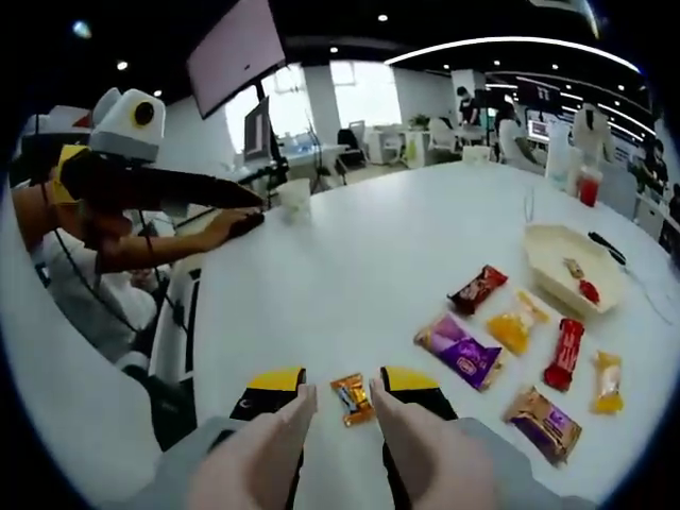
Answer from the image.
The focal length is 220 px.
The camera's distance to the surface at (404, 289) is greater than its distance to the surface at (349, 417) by 0.1m.
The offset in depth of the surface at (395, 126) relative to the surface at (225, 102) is 3.5m.
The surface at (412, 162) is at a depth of 3.7m.
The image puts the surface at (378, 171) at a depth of 3.9m.
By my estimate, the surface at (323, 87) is 3.8m from the camera.
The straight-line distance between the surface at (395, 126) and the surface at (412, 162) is 1.2m.
